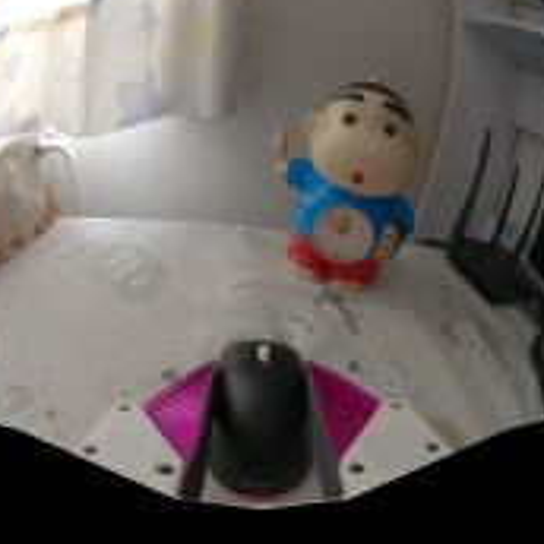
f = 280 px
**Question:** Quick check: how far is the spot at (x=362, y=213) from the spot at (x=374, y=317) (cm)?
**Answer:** About 11.1 cm, straight-line.

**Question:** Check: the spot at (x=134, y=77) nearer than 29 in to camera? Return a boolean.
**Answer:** True

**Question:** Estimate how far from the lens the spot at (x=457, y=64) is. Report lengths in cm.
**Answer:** Close to 36.8 cm.

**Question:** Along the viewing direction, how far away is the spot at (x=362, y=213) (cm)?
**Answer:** It's 25.4 cm away.

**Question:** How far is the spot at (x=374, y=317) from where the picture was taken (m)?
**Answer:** It's 0.279 m away.

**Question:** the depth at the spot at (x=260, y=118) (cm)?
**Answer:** About 50.4 cm from the camera.

